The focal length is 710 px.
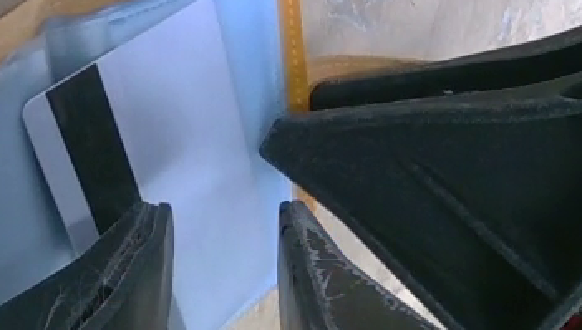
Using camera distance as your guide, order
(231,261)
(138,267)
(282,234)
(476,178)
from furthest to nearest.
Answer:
(231,261), (476,178), (282,234), (138,267)

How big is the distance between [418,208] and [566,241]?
3.3 cm

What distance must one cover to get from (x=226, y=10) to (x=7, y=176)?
0.213 feet

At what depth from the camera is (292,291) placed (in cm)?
10.1

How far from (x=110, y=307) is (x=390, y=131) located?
3.78 inches

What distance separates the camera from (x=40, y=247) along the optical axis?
14.3 centimetres

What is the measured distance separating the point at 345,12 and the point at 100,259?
0.450 ft

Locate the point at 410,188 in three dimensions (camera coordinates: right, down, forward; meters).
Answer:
(0.028, 0.005, 0.173)

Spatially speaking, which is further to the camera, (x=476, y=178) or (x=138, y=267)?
(x=476, y=178)

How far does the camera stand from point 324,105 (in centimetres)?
20.2

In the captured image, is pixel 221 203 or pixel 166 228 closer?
pixel 166 228

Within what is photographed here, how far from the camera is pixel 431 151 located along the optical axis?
0.547 feet

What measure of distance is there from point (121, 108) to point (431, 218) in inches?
3.02

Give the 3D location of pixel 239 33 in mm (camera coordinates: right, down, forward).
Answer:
(-13, -32, 173)

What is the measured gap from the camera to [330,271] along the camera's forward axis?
10.4 cm

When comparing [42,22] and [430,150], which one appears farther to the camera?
[430,150]

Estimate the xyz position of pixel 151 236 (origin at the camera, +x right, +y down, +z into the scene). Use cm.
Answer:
(-2.3, 1.2, 12.0)

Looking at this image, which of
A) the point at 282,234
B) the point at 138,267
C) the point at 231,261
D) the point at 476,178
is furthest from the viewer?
the point at 231,261

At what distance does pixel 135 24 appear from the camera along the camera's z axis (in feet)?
0.489

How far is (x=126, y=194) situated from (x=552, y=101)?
9.2 cm

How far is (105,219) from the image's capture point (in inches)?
6.02

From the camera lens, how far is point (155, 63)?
0.506 ft

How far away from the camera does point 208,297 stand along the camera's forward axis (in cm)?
18.9
